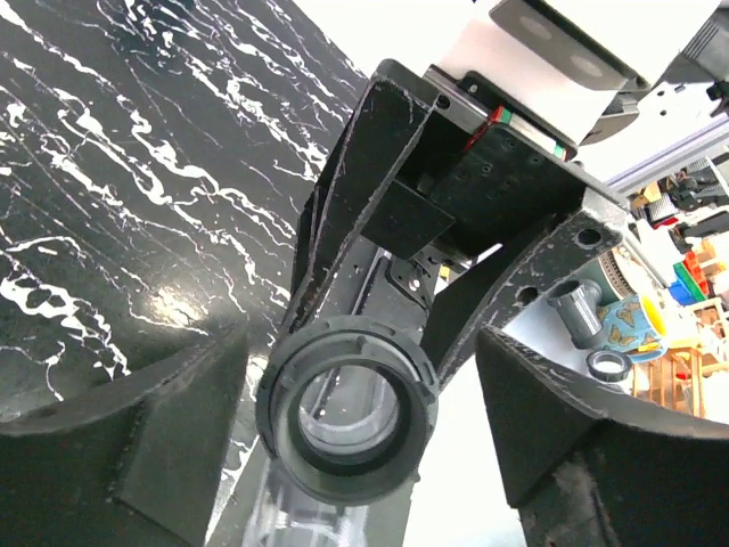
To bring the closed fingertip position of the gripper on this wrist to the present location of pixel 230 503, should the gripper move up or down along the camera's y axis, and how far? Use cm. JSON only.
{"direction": "down", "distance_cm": 14.1}

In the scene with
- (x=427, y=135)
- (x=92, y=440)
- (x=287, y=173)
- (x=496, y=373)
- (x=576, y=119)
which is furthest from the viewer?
(x=287, y=173)

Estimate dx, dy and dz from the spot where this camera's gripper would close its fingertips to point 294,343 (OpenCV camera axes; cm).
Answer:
(-2.4, 0.5, 1.2)

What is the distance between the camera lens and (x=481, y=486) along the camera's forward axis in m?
0.48

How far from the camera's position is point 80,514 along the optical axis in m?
0.07

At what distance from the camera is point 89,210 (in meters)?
0.33

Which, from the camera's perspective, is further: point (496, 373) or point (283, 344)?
point (283, 344)

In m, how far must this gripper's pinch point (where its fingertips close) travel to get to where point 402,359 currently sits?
0.02

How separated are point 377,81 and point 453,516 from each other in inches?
16.94

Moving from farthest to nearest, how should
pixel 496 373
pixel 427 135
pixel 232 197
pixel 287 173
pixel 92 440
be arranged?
pixel 287 173 > pixel 232 197 > pixel 427 135 > pixel 496 373 > pixel 92 440

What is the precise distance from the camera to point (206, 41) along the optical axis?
49.6 cm

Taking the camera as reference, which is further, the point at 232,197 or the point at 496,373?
the point at 232,197

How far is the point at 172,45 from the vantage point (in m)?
0.46

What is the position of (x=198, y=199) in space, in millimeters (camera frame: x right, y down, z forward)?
(-151, -70, 401)

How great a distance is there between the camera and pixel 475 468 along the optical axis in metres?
0.48

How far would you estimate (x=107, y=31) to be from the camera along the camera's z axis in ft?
1.36

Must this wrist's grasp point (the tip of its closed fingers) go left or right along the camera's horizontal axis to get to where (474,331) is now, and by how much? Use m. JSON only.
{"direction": "right", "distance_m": 0.046}

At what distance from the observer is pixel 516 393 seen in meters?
0.11

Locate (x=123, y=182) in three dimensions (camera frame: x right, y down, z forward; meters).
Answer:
(-0.198, -0.078, 0.360)

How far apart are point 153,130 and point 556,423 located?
421 millimetres

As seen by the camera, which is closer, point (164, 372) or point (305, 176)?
point (164, 372)

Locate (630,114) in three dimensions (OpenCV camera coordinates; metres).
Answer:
(0.153, -0.095, 0.255)

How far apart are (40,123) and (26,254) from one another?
11.3 cm

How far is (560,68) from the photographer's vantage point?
0.447 ft

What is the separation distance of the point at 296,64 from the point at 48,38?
29.4cm

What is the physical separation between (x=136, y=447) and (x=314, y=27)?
0.71 m

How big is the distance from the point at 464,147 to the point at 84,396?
5.67 inches
